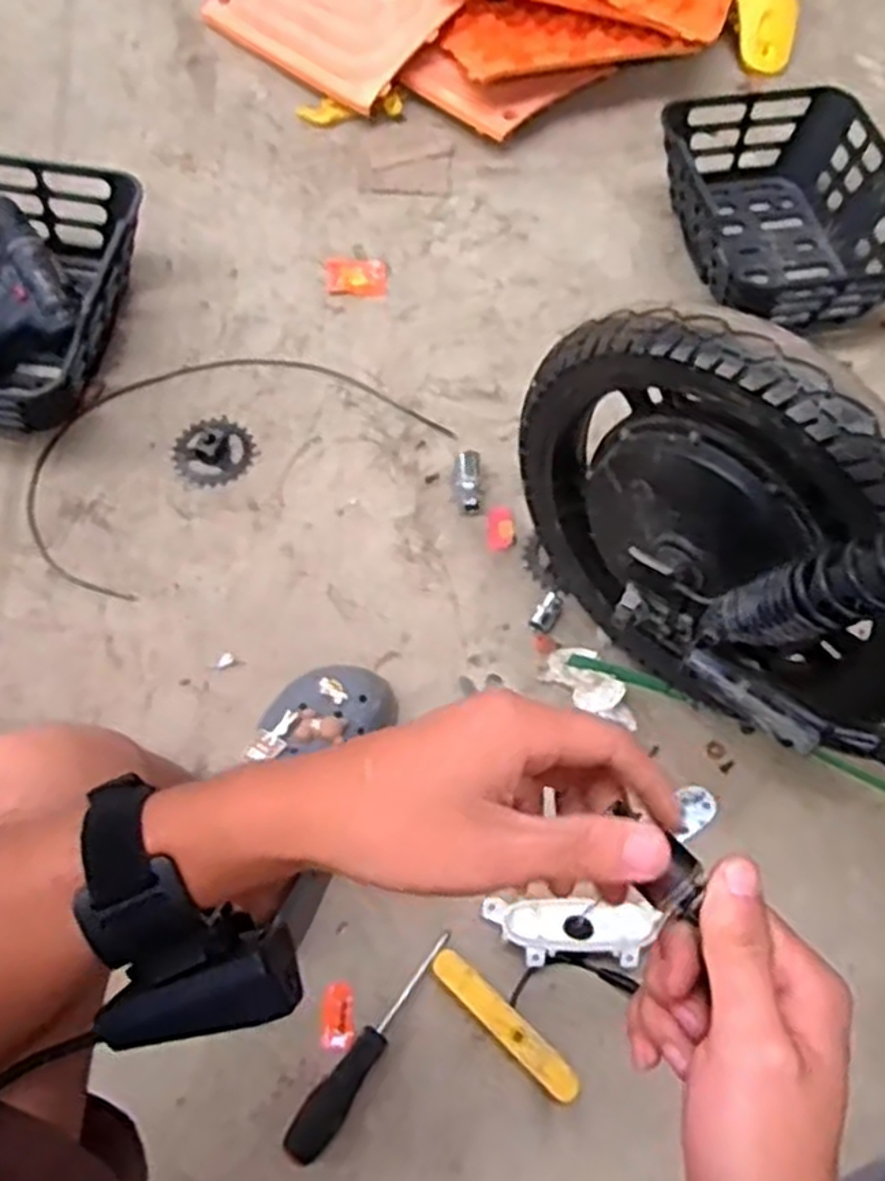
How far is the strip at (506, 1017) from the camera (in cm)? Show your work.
Edges: (437, 957), (576, 1098)
Real size parallel to the image plane: about 16.3 cm
Apparent size = sqrt((576 - 437)^2 + (1098 - 957)^2) = 198 px
Focal length: about 920 px
Distance = focal length * real size / apparent size = 920 * 16.3 / 198 = 75.7 cm
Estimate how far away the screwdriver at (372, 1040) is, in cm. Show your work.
Edges: (445, 933), (305, 1165)
Real size parallel to the image plane: about 22.0 cm
Apparent size = sqrt((445 - 305)^2 + (1165 - 933)^2) = 271 px
Distance = focal length * real size / apparent size = 920 * 22.0 / 271 = 74.7 cm
